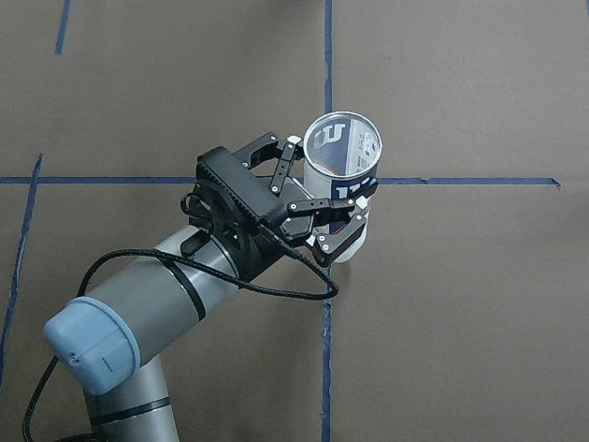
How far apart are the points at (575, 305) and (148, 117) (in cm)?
63.8
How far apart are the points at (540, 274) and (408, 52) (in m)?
0.39
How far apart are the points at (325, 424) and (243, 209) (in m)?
0.36
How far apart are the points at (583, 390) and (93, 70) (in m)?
0.80
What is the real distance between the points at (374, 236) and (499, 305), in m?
0.18
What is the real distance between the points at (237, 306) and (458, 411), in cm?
30.4
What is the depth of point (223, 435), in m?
0.78
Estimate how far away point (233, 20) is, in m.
0.99
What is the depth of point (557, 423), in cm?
78.8
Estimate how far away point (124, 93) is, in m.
0.94
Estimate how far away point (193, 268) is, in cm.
54.7
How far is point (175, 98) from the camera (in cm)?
93.9
